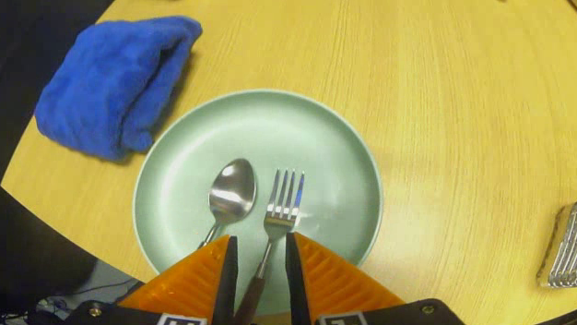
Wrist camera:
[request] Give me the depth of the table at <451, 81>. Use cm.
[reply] 27cm
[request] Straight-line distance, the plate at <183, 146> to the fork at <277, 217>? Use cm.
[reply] 11cm
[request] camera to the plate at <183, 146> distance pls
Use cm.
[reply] 26cm
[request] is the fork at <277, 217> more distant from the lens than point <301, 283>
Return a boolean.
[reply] True
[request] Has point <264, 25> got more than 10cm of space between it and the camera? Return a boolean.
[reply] True
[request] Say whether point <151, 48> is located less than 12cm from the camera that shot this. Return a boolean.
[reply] False
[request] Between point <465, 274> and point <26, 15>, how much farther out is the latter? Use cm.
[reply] 27cm
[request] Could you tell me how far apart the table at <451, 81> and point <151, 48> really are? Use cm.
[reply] 30cm
